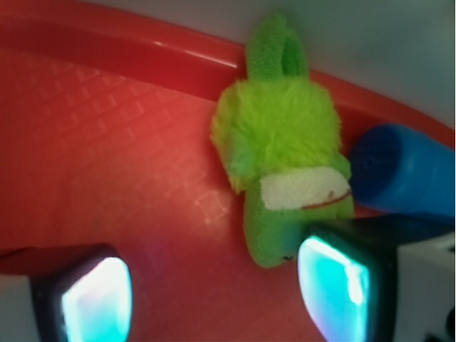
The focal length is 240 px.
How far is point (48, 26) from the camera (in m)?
0.081
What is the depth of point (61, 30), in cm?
8.2
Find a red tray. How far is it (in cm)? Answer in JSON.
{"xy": [110, 92], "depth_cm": 9.3}
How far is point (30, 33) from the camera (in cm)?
8.4
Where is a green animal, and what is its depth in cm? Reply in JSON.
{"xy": [276, 137], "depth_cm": 6.6}
